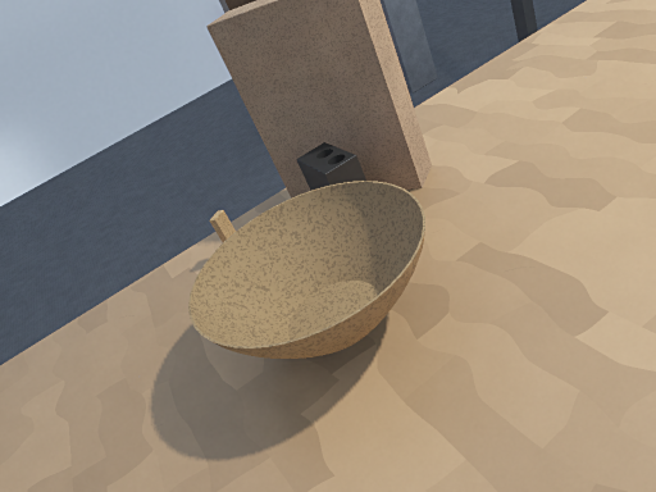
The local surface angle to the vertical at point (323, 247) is 43 deg.
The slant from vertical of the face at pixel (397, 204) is 29 deg.
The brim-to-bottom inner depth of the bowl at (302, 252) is 71 mm.
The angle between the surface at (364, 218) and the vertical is 37 deg.
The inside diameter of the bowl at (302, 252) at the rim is 200 mm.
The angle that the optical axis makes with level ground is 31 deg.
